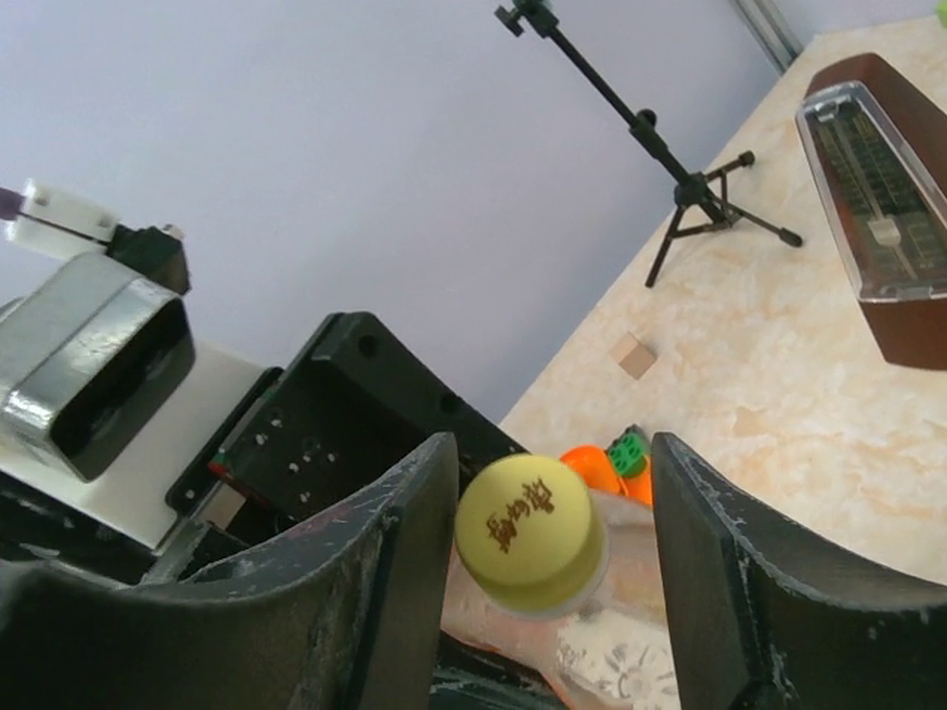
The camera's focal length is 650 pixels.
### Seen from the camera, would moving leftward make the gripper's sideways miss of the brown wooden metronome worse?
yes

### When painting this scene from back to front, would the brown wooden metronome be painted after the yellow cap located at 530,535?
no

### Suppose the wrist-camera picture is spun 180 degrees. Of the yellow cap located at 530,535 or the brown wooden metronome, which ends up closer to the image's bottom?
the brown wooden metronome

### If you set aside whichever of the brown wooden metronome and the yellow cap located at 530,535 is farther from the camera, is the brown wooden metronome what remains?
no

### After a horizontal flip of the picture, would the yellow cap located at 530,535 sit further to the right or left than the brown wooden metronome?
right

